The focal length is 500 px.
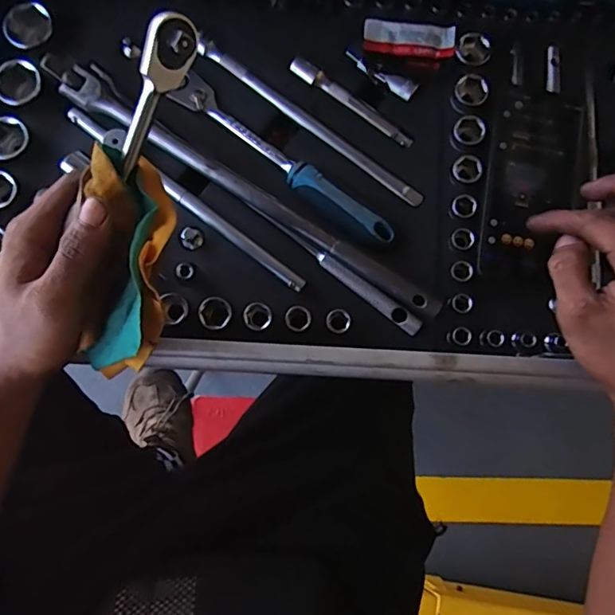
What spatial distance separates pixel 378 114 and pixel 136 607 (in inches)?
16.94

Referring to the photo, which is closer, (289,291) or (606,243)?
(606,243)

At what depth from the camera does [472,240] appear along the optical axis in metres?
0.41

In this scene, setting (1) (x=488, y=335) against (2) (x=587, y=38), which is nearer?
(1) (x=488, y=335)

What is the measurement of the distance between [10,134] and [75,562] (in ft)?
1.16

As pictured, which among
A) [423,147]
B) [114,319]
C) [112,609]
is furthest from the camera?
[423,147]

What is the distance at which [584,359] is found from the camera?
13.31 inches

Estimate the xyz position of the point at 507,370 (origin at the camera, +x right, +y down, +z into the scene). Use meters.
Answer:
(0.146, 0.046, 0.368)

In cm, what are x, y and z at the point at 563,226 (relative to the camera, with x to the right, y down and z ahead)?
(18.2, -5.7, 35.8)

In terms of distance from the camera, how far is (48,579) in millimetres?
383

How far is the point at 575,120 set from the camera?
1.407 feet

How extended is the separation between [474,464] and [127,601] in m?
0.99

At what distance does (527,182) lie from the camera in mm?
412

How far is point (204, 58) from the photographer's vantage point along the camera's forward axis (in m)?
0.44

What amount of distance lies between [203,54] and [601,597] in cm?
50.6

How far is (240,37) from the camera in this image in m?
0.45

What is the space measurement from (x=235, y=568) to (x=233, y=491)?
2.60 inches

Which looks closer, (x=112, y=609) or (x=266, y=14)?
(x=112, y=609)

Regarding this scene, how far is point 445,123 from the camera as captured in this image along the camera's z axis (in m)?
0.43

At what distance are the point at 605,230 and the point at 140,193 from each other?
30.1 cm

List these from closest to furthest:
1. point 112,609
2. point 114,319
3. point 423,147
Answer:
point 114,319
point 112,609
point 423,147

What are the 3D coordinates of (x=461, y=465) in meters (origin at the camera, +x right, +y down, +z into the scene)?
(0.366, 0.376, 1.198)

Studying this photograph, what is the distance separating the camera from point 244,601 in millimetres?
364
